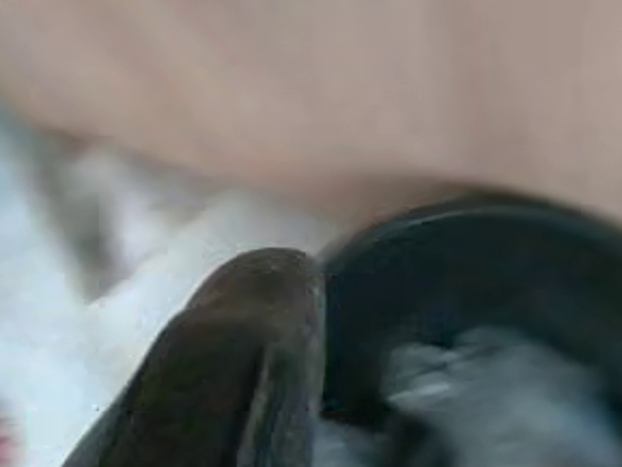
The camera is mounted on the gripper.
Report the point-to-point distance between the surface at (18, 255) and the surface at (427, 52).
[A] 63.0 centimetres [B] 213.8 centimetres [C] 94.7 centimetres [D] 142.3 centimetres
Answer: [A] 63.0 centimetres
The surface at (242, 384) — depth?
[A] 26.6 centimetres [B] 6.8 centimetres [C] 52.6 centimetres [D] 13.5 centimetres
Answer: [B] 6.8 centimetres
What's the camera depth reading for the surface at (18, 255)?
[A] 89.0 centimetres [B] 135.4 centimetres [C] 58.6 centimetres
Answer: [A] 89.0 centimetres
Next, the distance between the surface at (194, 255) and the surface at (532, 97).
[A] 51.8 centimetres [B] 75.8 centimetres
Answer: [A] 51.8 centimetres
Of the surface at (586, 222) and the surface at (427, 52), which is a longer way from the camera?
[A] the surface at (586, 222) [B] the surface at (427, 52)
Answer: [A] the surface at (586, 222)
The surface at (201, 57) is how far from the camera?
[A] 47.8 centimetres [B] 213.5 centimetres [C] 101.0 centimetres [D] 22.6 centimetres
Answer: [A] 47.8 centimetres
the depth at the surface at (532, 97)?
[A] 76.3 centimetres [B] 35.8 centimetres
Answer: [B] 35.8 centimetres
